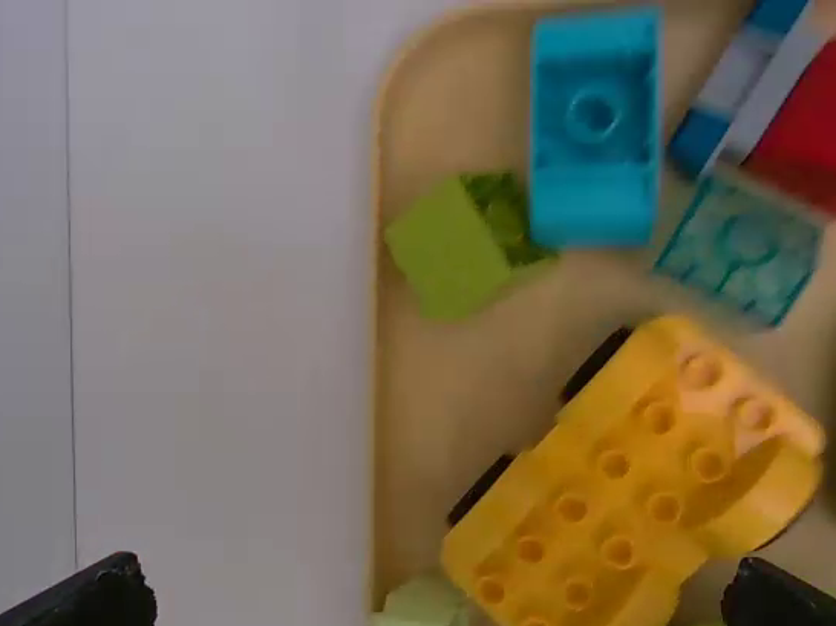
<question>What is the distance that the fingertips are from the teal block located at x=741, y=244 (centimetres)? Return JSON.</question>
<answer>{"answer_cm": 12}</answer>
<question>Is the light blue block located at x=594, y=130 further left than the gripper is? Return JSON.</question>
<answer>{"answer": false}</answer>
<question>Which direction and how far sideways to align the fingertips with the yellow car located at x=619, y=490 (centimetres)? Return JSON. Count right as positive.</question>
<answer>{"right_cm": 5}</answer>
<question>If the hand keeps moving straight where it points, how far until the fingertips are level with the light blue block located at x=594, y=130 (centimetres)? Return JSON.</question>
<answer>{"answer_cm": 10}</answer>
